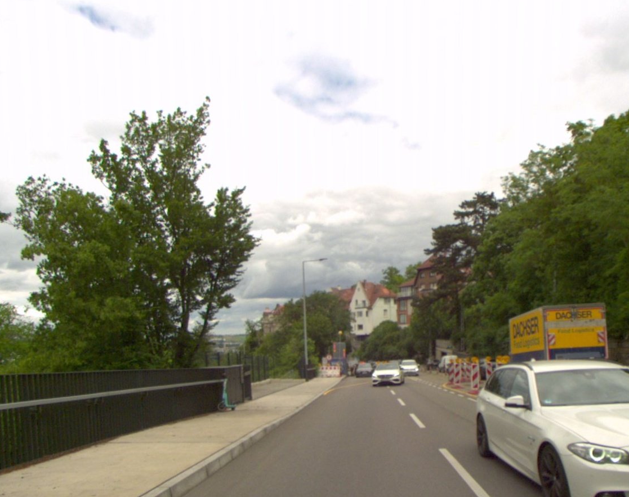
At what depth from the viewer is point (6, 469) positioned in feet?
23.0

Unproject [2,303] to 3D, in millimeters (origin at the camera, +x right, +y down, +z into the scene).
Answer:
(-17690, 3416, 31551)

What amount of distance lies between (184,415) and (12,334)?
862 inches

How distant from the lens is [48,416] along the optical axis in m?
8.08

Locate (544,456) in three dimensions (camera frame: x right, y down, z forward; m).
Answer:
(2.49, 2.20, 4.98)

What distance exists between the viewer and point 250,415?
1563cm

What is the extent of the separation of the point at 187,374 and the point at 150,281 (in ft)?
11.1

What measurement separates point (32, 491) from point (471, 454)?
6.36m

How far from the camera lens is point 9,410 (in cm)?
728

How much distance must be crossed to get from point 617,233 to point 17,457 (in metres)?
22.6

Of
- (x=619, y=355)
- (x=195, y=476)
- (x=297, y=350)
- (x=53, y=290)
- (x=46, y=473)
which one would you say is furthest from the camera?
(x=297, y=350)

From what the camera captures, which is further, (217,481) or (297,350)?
(297,350)

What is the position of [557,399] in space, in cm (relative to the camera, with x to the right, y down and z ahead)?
(377, 228, 728)

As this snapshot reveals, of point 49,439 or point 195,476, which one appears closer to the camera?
point 195,476

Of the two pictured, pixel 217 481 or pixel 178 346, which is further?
pixel 178 346

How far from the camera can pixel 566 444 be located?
4946 millimetres

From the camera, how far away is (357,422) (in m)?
13.2

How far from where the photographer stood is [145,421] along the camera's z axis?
11.2 metres

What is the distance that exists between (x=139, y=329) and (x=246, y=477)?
26.5 ft

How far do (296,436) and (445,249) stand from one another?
55.7 m

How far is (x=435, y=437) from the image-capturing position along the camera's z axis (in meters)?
9.84

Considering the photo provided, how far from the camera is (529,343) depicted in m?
21.9

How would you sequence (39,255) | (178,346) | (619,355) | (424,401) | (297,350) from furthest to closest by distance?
(297,350) > (619,355) > (424,401) > (178,346) > (39,255)
